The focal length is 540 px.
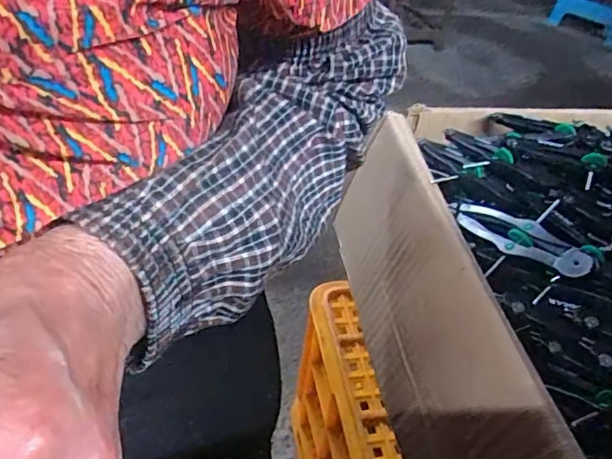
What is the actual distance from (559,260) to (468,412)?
98 millimetres

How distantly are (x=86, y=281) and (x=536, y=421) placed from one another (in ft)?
0.662

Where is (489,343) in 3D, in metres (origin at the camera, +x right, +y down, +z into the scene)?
(0.097, 0.060, 0.280)

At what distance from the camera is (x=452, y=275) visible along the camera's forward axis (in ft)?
1.053

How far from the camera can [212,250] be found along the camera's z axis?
21.6 centimetres

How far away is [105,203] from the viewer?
7.85 inches

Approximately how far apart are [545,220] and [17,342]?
0.301 metres

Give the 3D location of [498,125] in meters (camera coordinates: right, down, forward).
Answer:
(0.173, -0.094, 0.480)

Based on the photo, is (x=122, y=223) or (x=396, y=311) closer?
(x=122, y=223)

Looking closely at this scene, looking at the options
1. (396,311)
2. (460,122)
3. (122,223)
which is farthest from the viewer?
(460,122)

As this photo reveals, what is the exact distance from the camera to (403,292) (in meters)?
0.370

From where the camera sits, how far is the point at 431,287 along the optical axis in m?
0.340

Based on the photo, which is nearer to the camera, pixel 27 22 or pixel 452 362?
pixel 27 22

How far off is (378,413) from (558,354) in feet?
0.854

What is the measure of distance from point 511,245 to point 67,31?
26.5 centimetres

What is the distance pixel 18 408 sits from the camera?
0.424ft

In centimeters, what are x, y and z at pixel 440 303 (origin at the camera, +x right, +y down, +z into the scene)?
(8.2, 4.5, 32.7)

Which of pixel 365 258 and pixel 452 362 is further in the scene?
pixel 365 258

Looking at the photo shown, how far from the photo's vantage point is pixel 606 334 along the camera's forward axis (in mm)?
269

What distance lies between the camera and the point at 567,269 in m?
0.292

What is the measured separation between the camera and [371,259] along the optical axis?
423 millimetres

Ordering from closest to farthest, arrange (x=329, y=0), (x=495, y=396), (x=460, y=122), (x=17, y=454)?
(x=17, y=454)
(x=329, y=0)
(x=495, y=396)
(x=460, y=122)

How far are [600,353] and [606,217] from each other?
107 millimetres
